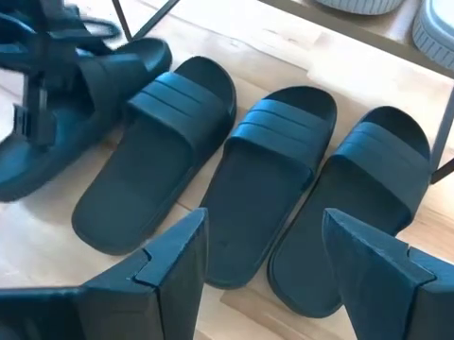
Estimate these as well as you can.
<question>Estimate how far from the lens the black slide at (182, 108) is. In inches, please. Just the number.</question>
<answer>11.7</answer>
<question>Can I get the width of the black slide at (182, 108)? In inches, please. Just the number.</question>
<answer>3.3</answer>
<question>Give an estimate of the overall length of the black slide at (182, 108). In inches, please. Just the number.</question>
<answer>9.1</answer>
